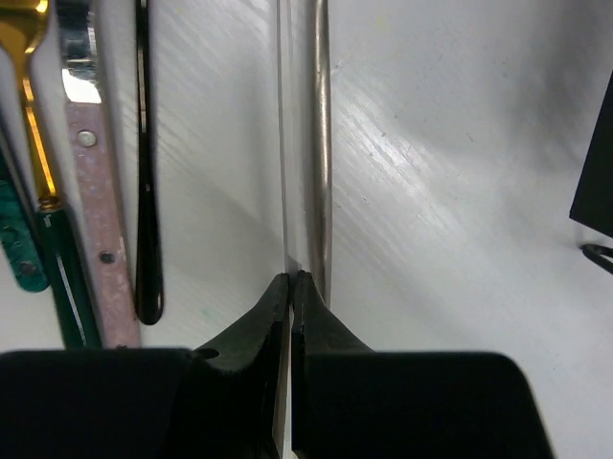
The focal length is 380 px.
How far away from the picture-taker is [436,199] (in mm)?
167

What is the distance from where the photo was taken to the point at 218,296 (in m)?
0.17

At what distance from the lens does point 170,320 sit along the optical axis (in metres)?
0.17

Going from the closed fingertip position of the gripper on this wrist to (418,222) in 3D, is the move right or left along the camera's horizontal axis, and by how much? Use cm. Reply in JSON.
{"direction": "right", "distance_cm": 5.5}

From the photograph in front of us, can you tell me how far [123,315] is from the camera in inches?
6.30

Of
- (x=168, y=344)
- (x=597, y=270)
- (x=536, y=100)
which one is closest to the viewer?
(x=536, y=100)

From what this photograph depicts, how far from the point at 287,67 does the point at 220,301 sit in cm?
10.3

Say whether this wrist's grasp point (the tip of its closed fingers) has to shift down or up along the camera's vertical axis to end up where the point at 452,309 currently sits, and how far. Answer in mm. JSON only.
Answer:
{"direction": "down", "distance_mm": 21}

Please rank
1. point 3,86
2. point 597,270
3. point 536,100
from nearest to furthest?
1. point 3,86
2. point 536,100
3. point 597,270

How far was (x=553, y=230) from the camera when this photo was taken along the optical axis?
18.4 centimetres

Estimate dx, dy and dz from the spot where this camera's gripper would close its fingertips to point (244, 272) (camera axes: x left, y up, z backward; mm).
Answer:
(23, 2, -18)

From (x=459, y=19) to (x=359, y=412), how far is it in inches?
5.99

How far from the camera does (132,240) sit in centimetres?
15.2

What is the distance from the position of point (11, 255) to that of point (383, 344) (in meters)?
0.17

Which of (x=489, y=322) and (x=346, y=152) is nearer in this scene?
(x=346, y=152)

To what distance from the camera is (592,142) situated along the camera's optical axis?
127 mm

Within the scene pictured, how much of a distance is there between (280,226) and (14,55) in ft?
0.35

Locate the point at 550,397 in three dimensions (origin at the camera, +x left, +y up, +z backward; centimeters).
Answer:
(-15.3, -10.4, -23.6)

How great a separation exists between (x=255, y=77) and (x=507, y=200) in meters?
0.12

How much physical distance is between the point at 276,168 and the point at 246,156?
0.041ft

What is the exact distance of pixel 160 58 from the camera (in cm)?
12.9

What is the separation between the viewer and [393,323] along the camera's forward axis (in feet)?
0.63

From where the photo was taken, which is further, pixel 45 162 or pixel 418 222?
pixel 418 222

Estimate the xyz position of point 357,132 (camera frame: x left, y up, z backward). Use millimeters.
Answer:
(-20, 40, -150)

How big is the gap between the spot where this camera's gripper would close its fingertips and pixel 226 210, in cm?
4.0

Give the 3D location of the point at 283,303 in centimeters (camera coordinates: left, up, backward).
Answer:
(0.7, -2.0, -10.8)

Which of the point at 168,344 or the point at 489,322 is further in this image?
the point at 489,322
